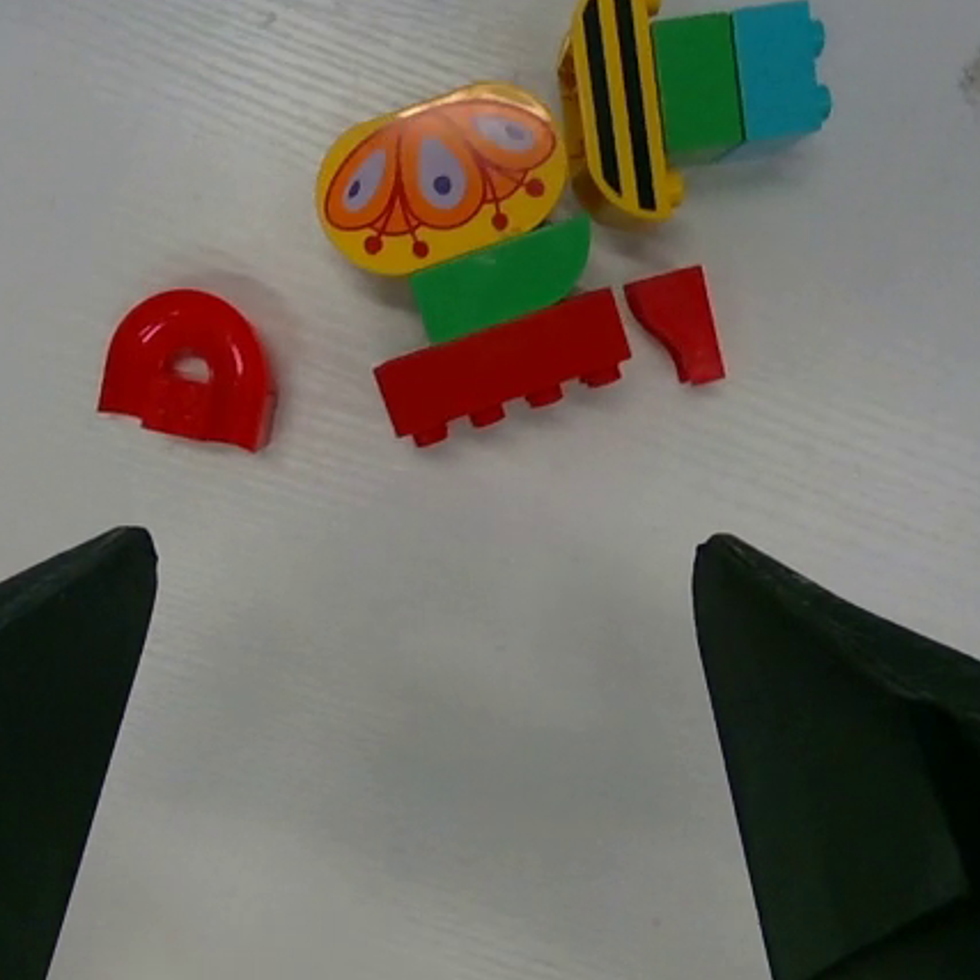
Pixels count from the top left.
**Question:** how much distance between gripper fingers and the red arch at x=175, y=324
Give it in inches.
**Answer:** 5.0 inches

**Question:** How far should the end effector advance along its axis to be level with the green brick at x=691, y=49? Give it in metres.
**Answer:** 0.130 metres

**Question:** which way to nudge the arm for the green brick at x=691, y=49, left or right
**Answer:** right

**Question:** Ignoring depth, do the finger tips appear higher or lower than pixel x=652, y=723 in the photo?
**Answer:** higher

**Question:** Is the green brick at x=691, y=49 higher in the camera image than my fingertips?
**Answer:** yes

